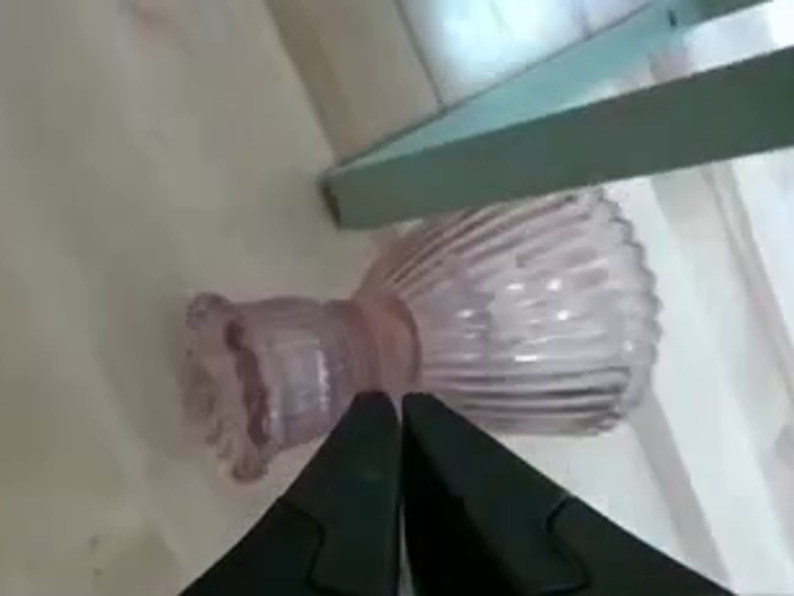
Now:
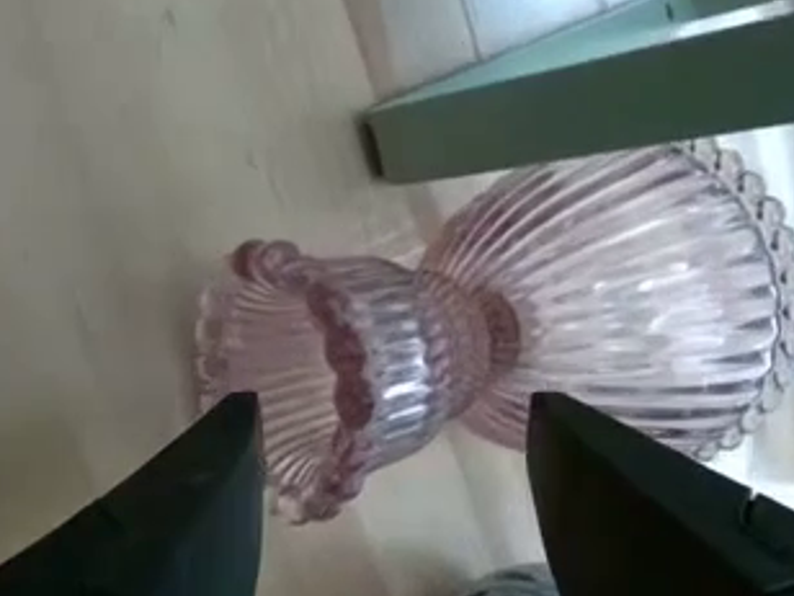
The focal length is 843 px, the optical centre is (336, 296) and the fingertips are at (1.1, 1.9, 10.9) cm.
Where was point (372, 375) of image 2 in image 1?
[271, 386]
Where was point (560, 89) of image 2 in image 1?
[471, 155]
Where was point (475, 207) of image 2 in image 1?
[394, 251]
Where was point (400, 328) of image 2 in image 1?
[301, 351]
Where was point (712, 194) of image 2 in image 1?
[584, 232]
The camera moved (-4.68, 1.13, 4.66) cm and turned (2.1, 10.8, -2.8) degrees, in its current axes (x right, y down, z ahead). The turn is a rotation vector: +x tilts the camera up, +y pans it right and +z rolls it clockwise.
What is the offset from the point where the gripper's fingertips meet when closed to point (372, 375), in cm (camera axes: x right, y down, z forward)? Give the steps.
In image 1: (271, 386)
Lens distortion: small
Corrected for the turn = (271, 386) rotated by (-2.1, -10.8, 2.8) degrees = (101, 414)
Parallax in x = 101 − 372 = -271 px
Pixels from centre = 101 − 336 = -235 px
Depth = (focal length × move right − pixels from centre × move ahead) / parallax = (843 × (-4.68) − (-235) × 4.66) / (-271) = (-3945.24 − (-1095.1)) / (-271) = -2850.14 / (-271) = 10.5 cm
Right of the camera = (x − centre x) × depth / focal length = (372 − 336) × 10.5 / 843 = 0.4 cm
Down from the camera = (y − centre y) × depth / focal length = (375 − 296) × 10.5 / 843 = 1.0 cm
Offset = (right, down, depth) − fingertips = (0.4, 1.0, 10.5) − (1.1, 1.9, 10.9) = (-0.7, -0.9, -0.4) cm
Is that point where the fingertips would close? yes
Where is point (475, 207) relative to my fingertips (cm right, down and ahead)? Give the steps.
In image 1: (394, 251)
Lens distortion: small
Corrected for the turn = (394, 251) rotated by (-2.1, -10.8, 2.8) degrees = (236, 281)
Parallax in x = 236 − 475 = -239 px
Pixels from centre = 236 − 336 = -100 px
Depth = (focal length × move right − pixels from centre × move ahead) / parallax = (843 × (-4.68) − (-100) × 4.66) / (-239) = (-3945.24 − (-466)) / (-239) = -3479.24 / (-239) = 14.6 cm
Right of the camera = (x − centre x) × depth / focal length = (475 − 336) × 14.6 / 843 = 2.4 cm
Down from the camera = (y − centre y) × depth / focal length = (207 − 296) × 14.6 / 843 = -1.5 cm
Offset = (right, down, depth) − fingertips = (2.4, -1.5, 14.6) − (1.1, 1.9, 10.9) = (1.3, -3.4, 3.7) cm
Is that point where the fingertips would close? no
